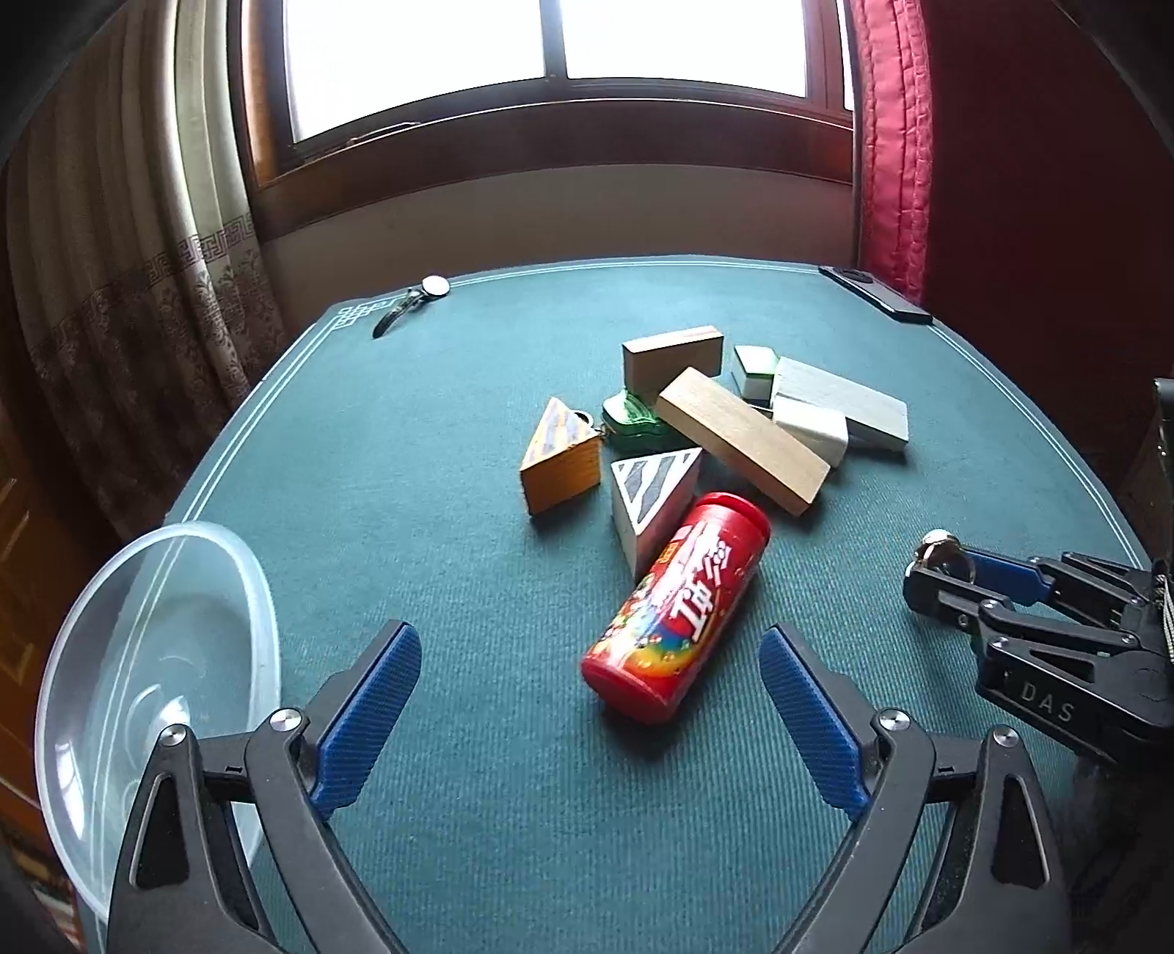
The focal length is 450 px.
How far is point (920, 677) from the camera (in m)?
0.136
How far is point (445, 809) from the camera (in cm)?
12.0
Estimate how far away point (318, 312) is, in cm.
67.4
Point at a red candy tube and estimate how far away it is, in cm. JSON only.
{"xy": [646, 660], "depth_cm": 13.0}
